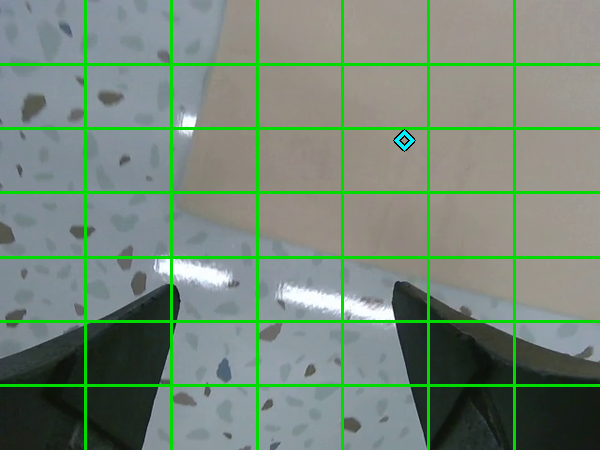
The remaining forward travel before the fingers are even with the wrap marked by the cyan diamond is 16 centimeters.
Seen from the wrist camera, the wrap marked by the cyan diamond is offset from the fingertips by 9 centimeters to the right.
